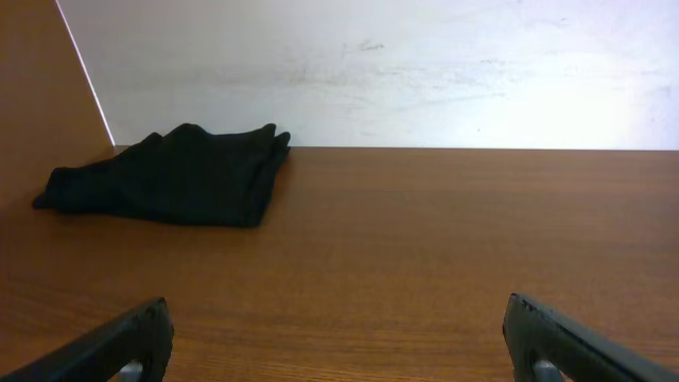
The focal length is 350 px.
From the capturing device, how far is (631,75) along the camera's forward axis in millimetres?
520

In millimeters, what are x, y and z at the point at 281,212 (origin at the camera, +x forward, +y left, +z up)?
(457, 79, -28)

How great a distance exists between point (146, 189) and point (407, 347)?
15.89 inches

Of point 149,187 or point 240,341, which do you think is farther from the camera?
point 149,187

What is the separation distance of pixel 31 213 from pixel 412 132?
0.592 meters

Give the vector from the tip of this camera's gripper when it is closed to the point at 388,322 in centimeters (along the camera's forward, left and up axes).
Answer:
(20.3, -4.2, -7.9)

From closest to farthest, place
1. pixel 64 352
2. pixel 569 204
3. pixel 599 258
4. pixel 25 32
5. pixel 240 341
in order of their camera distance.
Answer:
pixel 64 352, pixel 240 341, pixel 599 258, pixel 569 204, pixel 25 32

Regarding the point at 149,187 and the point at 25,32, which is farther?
the point at 25,32

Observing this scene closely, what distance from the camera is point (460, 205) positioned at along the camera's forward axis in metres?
0.453

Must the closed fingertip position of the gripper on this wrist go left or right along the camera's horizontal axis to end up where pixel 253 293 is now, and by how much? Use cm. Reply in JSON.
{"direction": "left", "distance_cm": 8.5}

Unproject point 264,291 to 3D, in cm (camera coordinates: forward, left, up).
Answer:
(33.6, 7.5, -9.7)

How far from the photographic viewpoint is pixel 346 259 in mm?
372

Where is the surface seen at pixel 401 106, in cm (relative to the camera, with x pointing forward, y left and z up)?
(58.9, -10.3, 14.6)

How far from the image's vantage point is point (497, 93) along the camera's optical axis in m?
0.558

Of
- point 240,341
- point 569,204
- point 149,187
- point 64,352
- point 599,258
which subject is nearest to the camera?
point 64,352

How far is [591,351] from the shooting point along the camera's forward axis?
0.213 feet

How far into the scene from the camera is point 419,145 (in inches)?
24.42

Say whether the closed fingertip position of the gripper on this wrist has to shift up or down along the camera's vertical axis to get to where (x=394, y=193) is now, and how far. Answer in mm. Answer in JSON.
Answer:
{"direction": "up", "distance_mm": 31}

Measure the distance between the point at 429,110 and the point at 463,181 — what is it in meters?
0.150

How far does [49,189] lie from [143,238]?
18.7 cm

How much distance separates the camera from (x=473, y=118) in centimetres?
58.3

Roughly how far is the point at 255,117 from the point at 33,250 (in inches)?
14.67

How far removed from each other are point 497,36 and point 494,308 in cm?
41.1

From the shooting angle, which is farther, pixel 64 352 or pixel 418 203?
pixel 418 203

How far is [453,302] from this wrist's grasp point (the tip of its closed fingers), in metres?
0.251

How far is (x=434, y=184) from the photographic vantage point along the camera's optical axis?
50.4 centimetres

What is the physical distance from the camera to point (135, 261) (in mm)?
382
